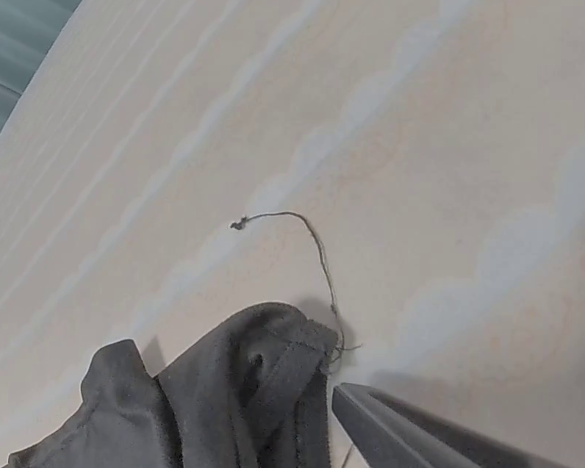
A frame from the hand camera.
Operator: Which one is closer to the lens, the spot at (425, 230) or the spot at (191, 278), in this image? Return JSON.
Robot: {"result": "spot at (425, 230)"}
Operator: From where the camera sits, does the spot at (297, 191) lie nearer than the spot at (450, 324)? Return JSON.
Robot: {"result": false}
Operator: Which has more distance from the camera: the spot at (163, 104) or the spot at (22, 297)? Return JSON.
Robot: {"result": "spot at (22, 297)"}
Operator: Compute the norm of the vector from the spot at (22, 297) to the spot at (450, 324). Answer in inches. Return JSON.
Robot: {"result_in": 13.9}
